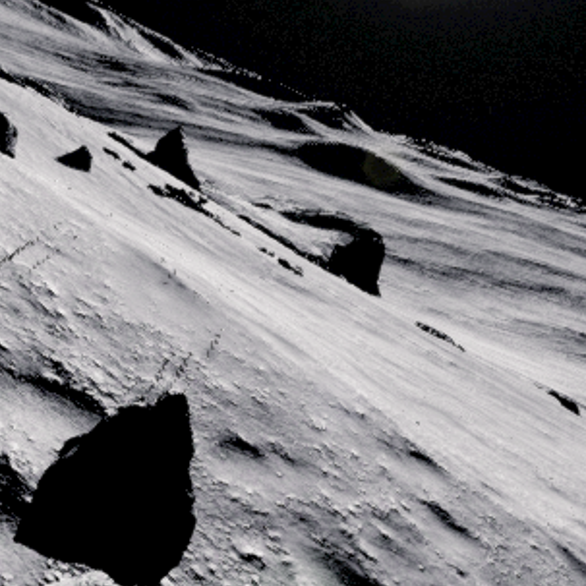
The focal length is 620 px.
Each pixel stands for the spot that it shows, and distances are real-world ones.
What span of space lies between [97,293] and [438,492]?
3902 mm

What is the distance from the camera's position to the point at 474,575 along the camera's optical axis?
534cm

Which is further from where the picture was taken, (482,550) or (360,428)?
(360,428)

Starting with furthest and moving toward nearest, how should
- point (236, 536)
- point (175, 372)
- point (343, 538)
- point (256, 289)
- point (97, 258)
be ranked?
point (256, 289)
point (97, 258)
point (175, 372)
point (343, 538)
point (236, 536)

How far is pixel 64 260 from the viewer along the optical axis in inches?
231

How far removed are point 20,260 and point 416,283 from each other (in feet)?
205

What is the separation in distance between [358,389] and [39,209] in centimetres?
435

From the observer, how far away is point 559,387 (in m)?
33.2

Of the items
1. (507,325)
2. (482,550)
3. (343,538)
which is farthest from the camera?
(507,325)

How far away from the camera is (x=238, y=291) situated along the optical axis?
30.9 feet

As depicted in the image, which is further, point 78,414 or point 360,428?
point 360,428

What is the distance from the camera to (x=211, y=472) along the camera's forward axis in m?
4.40

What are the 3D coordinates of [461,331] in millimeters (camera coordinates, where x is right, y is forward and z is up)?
(12444, 44119, -2820)

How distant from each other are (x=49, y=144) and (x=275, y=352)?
980cm

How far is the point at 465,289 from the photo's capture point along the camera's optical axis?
69340 millimetres

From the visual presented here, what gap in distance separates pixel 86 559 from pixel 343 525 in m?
2.58

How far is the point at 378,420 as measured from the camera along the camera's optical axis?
23.4 feet

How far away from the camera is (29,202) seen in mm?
6536

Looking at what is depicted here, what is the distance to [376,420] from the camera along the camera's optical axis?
23.3 feet

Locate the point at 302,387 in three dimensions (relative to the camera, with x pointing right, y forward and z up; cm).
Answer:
(14, 664, -100)

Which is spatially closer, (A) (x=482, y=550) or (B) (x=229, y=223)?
(A) (x=482, y=550)

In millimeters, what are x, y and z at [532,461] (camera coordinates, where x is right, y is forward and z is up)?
(4351, 10823, -3026)

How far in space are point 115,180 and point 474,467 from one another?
431 inches
